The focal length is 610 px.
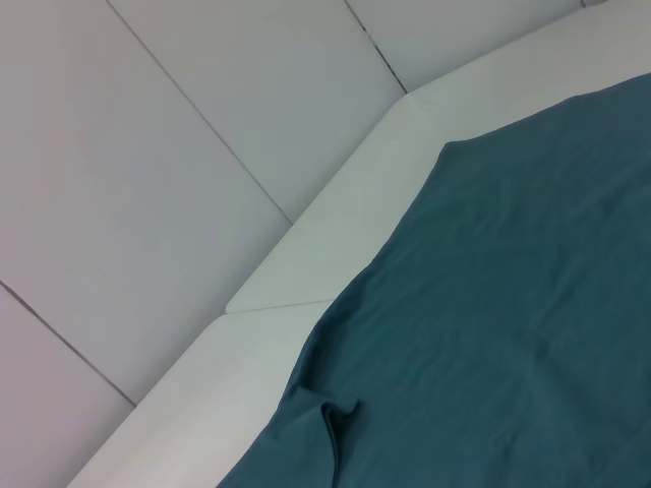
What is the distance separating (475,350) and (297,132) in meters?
0.705

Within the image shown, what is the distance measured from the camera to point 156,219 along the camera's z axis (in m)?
0.925

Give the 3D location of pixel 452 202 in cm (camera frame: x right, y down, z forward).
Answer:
(13.4, -4.9, 68.5)

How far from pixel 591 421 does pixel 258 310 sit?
0.534 metres

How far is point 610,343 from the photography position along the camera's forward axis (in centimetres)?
38.3

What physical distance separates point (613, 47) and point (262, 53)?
1.833 ft

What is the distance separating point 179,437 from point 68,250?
0.329 metres

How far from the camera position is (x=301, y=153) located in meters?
1.089

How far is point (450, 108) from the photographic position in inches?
38.04

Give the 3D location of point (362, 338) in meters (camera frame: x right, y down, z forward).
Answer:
(0.030, 0.087, 0.584)

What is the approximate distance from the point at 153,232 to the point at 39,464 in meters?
0.344

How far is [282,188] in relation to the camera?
1062 millimetres

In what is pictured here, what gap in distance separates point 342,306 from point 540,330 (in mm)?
252

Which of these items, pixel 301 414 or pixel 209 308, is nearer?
pixel 301 414

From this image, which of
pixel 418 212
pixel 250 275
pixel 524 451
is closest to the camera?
pixel 524 451

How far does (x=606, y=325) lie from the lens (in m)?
0.397

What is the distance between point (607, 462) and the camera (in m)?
0.321

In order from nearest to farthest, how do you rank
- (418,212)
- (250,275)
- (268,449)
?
1. (268,449)
2. (418,212)
3. (250,275)

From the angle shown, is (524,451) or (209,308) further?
(209,308)

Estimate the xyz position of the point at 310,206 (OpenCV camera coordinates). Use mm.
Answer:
(-35, -68, 1047)

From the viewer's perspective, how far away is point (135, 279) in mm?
901

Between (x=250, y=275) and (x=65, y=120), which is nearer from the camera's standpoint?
(x=65, y=120)

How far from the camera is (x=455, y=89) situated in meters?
1.028
